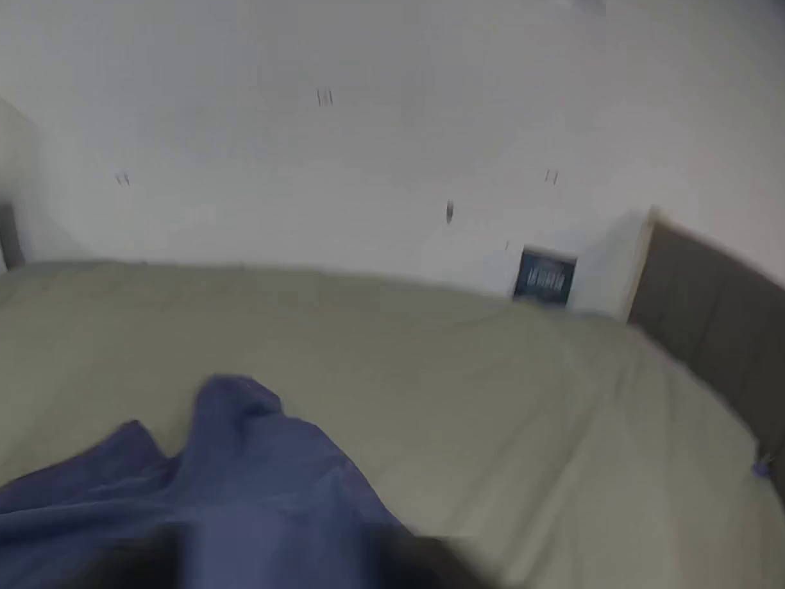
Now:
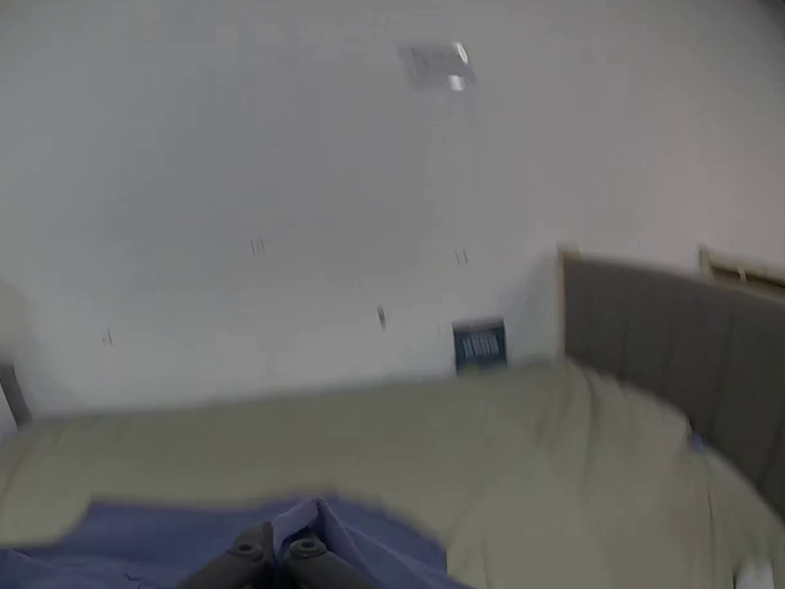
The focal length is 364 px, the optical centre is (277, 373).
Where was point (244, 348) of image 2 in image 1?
[280, 211]
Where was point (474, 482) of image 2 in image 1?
[552, 434]
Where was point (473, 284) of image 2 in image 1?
[557, 212]
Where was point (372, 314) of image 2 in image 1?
[439, 208]
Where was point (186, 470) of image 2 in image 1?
[188, 335]
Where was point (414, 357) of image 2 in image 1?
[473, 270]
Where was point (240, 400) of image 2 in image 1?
[264, 269]
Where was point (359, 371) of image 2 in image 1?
[407, 269]
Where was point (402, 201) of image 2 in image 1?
[502, 96]
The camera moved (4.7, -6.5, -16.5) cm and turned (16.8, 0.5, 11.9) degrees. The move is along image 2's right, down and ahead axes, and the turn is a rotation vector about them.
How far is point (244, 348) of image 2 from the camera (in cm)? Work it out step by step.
Match in image 1: (280, 211)
Lens distortion: too large to triangulate
Depth by eye ≈ 121.6 cm
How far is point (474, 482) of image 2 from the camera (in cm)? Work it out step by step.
Match in image 1: (552, 434)
Lens distortion: too large to triangulate
Depth by eye ≈ 50.8 cm
